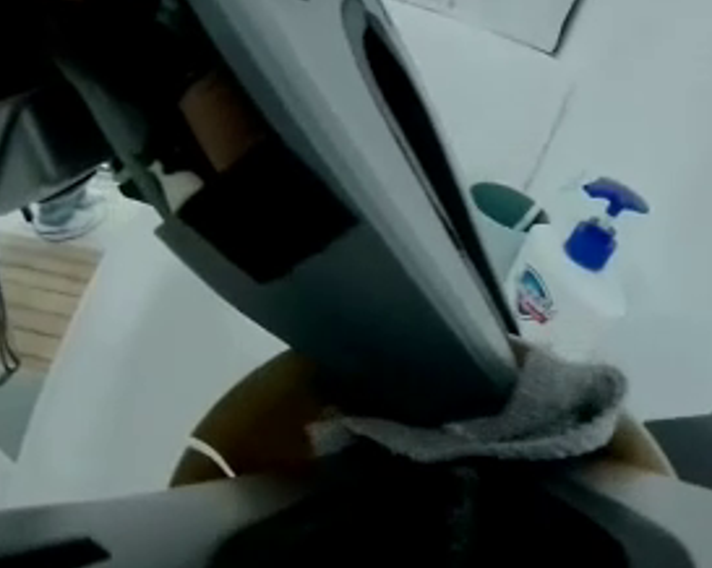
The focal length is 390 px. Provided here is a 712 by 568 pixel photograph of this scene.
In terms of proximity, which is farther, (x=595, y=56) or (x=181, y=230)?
(x=595, y=56)

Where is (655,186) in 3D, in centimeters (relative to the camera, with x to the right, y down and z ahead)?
(25.6, -8.1, 26.5)

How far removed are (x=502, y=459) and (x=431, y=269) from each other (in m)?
0.040

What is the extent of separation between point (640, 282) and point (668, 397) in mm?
102

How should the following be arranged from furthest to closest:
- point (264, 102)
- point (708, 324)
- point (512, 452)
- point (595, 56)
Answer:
point (595, 56)
point (708, 324)
point (512, 452)
point (264, 102)

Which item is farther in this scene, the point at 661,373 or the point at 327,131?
the point at 661,373

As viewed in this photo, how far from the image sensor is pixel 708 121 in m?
0.209

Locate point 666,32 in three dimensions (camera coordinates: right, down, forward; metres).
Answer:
(0.280, -0.236, 0.242)

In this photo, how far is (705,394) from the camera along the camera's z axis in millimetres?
205

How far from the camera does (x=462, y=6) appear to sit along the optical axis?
15.88 inches

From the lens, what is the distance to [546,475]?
64 millimetres

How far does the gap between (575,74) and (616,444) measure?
481 millimetres

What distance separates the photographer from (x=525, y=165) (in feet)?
1.538

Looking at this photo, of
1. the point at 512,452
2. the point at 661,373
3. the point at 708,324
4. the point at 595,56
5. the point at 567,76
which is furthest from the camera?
the point at 567,76

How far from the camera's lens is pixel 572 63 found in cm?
39.0

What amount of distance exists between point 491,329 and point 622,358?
29.5 cm

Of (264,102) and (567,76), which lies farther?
(567,76)

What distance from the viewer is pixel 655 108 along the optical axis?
263mm

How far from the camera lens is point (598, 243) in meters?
0.209

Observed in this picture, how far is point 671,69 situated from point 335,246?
37.9 cm

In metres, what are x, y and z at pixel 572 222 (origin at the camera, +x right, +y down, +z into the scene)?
(0.143, -0.039, 0.232)

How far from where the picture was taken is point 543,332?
0.239m
